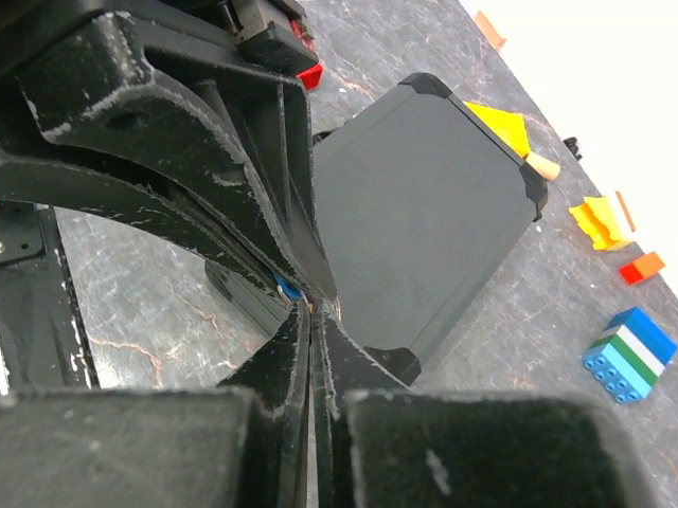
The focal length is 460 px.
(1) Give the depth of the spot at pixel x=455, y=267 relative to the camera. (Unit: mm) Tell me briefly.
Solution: The z-distance from the camera to the spot at pixel x=455, y=267 is 428 millimetres.
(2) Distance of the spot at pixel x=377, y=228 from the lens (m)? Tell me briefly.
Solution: The distance between the lens and the spot at pixel x=377, y=228 is 0.416 metres.
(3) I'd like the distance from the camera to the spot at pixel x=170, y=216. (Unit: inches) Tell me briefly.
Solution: In this image, the depth of the spot at pixel x=170, y=216 is roughly 4.6 inches.
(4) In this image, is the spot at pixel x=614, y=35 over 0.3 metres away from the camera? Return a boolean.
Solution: true
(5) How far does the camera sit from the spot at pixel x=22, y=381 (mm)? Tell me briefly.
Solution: The camera sees the spot at pixel x=22, y=381 at a depth of 365 millimetres.
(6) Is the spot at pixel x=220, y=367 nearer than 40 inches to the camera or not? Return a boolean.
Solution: true
